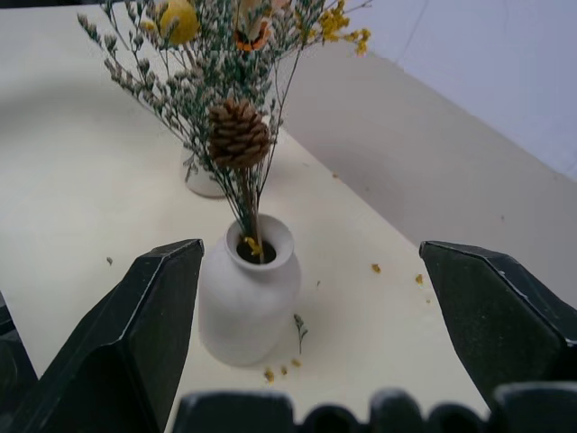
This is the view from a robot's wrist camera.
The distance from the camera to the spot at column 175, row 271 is 80 millimeters.
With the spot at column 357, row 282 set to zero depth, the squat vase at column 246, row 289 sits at -160 millimeters.
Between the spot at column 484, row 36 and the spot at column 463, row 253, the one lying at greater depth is the spot at column 484, row 36.
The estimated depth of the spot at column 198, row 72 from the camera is 197 millimeters.
